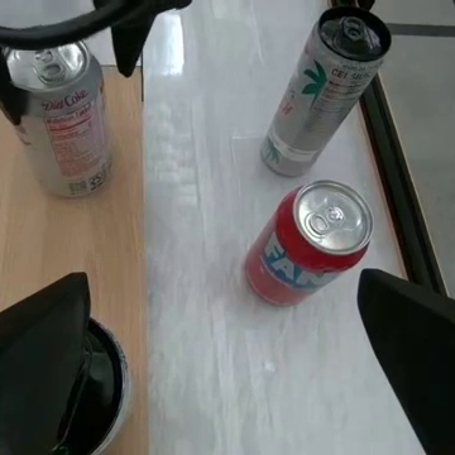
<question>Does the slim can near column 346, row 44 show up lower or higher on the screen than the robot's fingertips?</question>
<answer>higher</answer>
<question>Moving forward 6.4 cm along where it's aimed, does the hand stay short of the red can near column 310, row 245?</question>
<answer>yep</answer>
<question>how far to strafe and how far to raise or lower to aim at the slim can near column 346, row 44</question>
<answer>right 10.3 cm, up 7.5 cm</answer>
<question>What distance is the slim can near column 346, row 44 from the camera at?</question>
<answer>29.1 cm</answer>
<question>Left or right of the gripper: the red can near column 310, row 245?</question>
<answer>right</answer>
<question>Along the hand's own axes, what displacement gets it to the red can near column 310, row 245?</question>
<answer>right 6.7 cm, down 4.8 cm, forward 14.5 cm</answer>
